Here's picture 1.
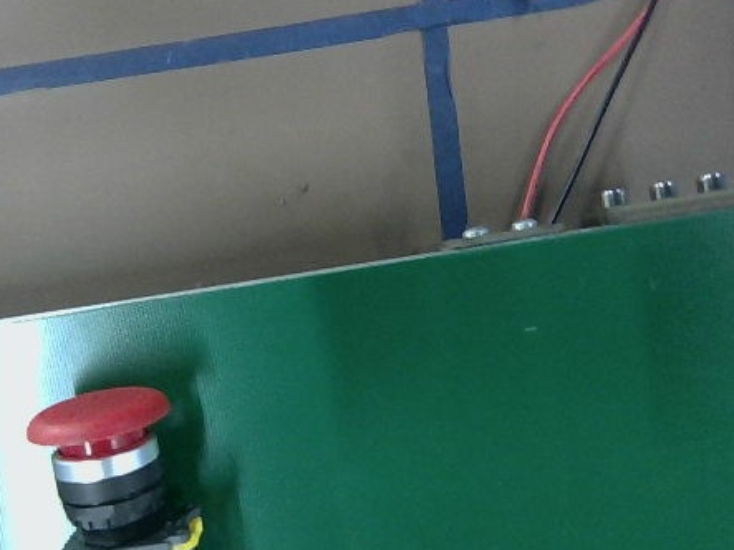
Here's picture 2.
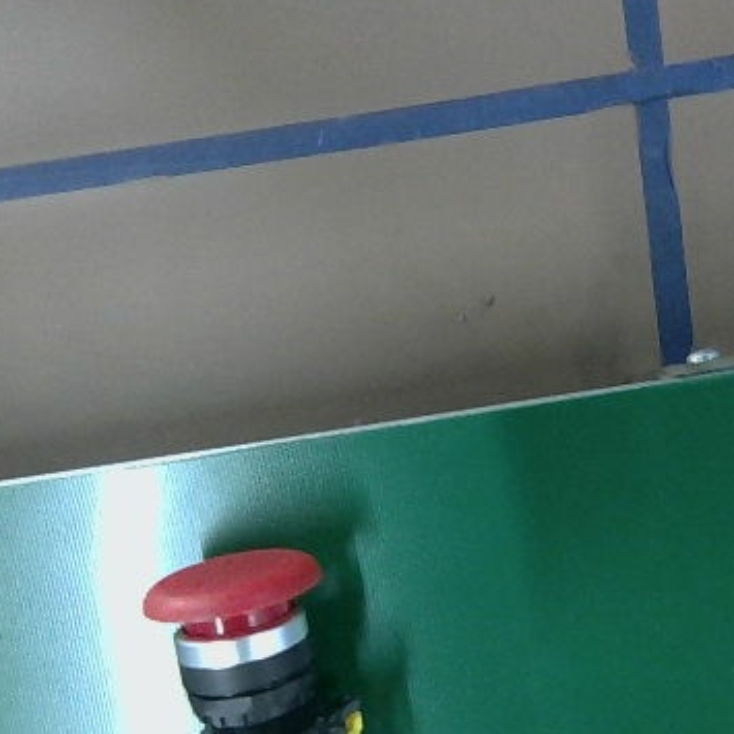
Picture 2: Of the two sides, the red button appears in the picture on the left.
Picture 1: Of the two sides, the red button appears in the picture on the left.
